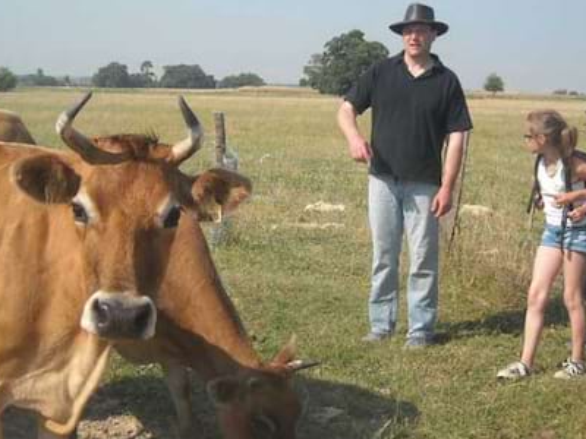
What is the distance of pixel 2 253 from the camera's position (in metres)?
4.09

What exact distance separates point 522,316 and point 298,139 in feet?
85.2

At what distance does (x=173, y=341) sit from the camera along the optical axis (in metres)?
5.32

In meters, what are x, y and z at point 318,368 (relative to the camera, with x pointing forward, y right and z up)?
(6.99, 0.22, -1.26)

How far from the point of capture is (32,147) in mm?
5257

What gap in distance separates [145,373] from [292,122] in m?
39.0

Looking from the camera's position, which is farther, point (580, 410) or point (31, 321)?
point (580, 410)

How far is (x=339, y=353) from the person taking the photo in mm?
7276

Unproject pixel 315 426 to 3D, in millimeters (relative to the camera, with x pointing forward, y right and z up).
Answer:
(5855, 161, -1474)

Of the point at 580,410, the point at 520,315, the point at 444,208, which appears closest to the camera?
the point at 580,410

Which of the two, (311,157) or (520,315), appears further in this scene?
(311,157)

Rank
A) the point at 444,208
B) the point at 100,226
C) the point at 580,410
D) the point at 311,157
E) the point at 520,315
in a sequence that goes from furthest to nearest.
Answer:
the point at 311,157 > the point at 520,315 > the point at 444,208 > the point at 580,410 > the point at 100,226

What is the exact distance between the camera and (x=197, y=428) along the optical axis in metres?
5.88

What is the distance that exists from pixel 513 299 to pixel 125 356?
472 cm

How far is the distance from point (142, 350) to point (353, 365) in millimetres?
2203

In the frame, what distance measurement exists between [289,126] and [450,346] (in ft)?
115

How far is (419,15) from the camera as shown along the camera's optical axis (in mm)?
7118

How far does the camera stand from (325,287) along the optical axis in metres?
9.54

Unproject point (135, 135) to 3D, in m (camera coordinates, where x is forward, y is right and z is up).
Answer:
(4.03, -0.76, 0.41)

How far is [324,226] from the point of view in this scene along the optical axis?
1353 cm

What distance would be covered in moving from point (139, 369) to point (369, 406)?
6.87ft

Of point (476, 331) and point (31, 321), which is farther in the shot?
point (476, 331)

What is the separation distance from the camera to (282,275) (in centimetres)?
1004
